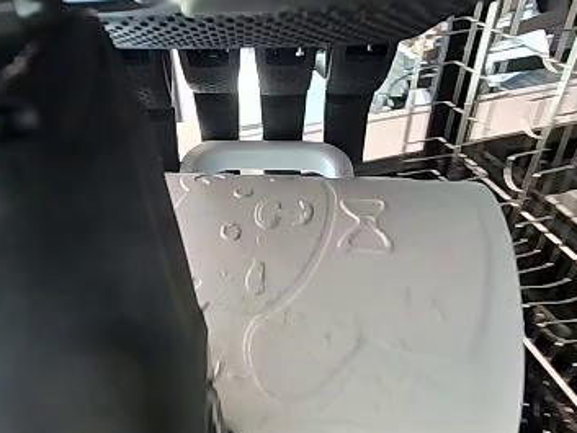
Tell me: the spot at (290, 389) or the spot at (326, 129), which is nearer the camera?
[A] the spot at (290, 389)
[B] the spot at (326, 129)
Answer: [A] the spot at (290, 389)
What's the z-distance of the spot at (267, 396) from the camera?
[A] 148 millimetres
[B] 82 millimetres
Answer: [B] 82 millimetres
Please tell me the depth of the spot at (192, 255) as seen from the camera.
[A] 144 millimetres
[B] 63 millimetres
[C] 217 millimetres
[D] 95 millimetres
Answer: [D] 95 millimetres
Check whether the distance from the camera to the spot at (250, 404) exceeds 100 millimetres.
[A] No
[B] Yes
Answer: [A] No
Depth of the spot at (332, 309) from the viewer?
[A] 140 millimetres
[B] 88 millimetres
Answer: [B] 88 millimetres
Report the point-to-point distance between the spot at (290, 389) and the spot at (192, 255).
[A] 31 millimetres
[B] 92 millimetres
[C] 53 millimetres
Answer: [A] 31 millimetres
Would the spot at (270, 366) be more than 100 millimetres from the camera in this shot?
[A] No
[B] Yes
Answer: [A] No
